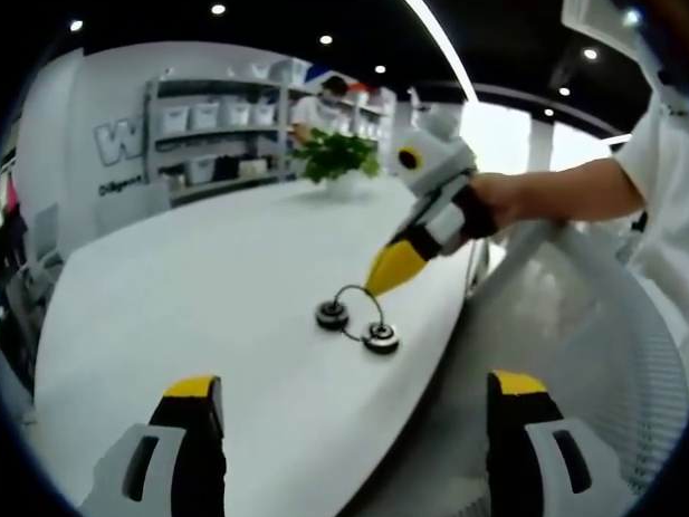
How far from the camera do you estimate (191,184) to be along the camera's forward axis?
1.901 meters

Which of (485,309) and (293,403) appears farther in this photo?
(485,309)

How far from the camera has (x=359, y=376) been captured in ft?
0.741

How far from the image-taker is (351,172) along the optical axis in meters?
0.925

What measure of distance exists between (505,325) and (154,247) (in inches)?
31.61

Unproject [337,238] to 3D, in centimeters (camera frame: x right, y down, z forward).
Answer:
(-1.6, -4.9, 57.1)

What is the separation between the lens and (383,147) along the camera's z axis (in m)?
4.305

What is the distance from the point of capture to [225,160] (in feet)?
6.807

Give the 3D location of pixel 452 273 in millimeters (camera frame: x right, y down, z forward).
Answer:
(214, 27, 433)

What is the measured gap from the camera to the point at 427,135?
7.42 inches

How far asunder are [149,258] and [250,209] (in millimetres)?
447

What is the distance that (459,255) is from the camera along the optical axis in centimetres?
51.6

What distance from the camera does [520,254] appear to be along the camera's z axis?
11.14 inches

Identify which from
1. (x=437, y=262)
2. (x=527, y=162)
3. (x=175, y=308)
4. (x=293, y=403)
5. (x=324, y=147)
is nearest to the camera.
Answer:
(x=293, y=403)

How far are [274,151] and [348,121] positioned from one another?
1.358 metres

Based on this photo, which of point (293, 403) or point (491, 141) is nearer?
point (293, 403)

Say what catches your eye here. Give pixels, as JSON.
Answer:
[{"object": "ring", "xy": [348, 287]}]

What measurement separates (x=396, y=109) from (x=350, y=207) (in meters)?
5.040
